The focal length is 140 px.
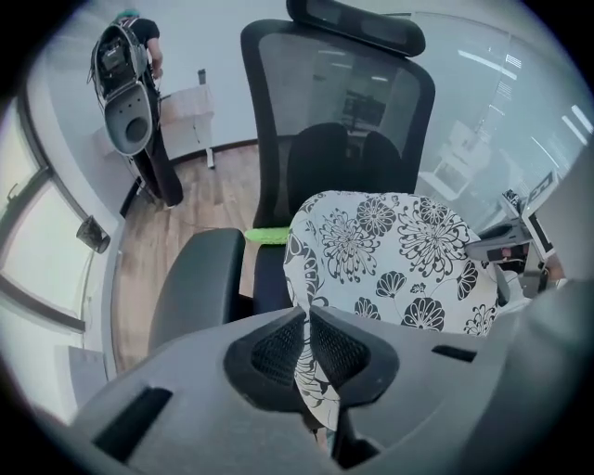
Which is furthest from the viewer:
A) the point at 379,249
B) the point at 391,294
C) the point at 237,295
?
the point at 379,249

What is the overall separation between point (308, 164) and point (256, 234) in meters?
0.205

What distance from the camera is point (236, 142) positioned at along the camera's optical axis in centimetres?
167.1

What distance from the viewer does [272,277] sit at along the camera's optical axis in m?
0.311

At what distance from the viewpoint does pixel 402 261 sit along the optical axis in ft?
0.641

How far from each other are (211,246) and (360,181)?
0.347 meters

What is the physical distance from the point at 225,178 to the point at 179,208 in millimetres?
542

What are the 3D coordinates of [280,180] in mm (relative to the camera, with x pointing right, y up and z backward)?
(-44, 125, -290)

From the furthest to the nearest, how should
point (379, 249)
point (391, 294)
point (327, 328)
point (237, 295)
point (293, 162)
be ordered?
1. point (293, 162)
2. point (379, 249)
3. point (391, 294)
4. point (237, 295)
5. point (327, 328)

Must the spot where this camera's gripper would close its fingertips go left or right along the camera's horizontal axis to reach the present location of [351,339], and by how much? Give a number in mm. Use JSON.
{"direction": "right", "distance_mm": 18}

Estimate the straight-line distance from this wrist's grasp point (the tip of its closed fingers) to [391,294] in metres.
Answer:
0.130

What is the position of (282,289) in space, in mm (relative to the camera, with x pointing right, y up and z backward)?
(-40, -114, -294)

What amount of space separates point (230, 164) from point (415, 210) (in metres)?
1.825

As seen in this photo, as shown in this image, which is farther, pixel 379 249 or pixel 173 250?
pixel 173 250

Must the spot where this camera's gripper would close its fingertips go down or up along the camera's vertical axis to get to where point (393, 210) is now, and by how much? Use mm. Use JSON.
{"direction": "up", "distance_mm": 105}

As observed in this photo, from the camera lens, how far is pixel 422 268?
188mm

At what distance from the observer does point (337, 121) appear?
9.61 inches

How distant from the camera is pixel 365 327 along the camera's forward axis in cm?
6.9

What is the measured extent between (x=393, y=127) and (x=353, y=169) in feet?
0.530

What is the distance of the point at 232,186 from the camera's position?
1221 mm

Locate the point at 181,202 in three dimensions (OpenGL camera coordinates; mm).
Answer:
(-1101, 324, -1047)

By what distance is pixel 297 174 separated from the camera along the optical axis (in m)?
0.292

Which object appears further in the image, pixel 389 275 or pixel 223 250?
pixel 389 275

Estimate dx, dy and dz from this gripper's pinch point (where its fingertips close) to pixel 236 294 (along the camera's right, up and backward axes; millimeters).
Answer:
(-72, -3, -17)

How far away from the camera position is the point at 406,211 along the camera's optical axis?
0.227 metres

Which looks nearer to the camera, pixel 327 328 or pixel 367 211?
pixel 327 328

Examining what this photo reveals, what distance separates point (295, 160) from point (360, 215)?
176 millimetres
